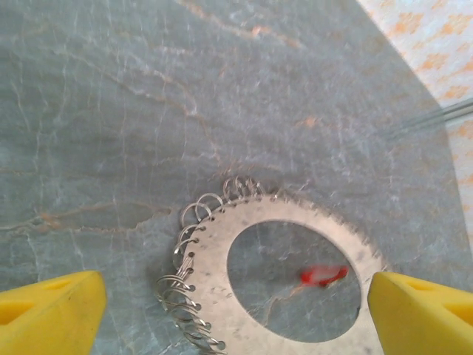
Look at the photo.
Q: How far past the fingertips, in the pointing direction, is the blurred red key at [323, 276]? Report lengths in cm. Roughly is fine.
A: That'd be 14 cm.
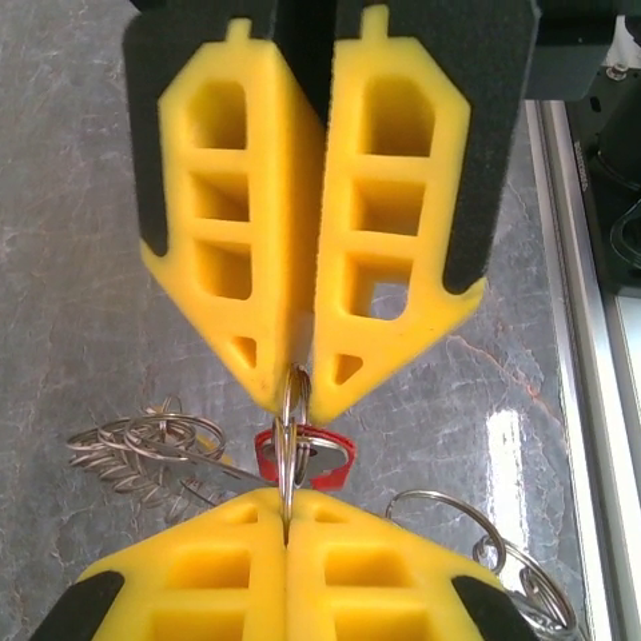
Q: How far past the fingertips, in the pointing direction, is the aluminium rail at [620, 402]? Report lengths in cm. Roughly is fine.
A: That'd be 16 cm.
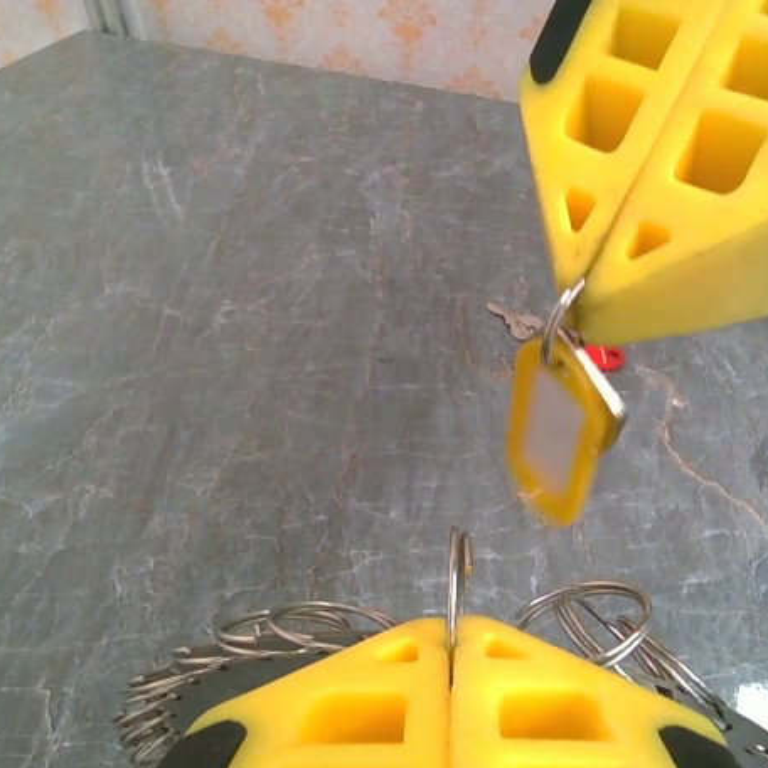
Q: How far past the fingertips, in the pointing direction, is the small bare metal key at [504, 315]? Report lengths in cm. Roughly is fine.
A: That'd be 30 cm.
